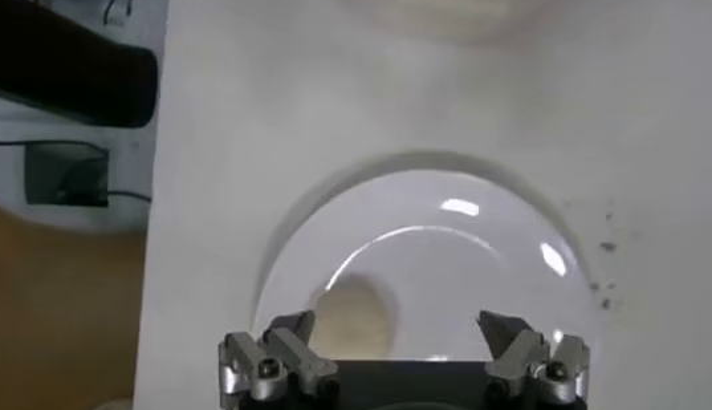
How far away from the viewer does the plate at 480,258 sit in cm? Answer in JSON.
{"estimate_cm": 41.0}
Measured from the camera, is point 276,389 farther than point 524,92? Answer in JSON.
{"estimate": false}
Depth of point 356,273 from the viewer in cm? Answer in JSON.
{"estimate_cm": 40.6}
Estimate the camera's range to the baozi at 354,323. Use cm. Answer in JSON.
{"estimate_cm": 40.2}
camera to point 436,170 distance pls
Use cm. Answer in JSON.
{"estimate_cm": 42.4}
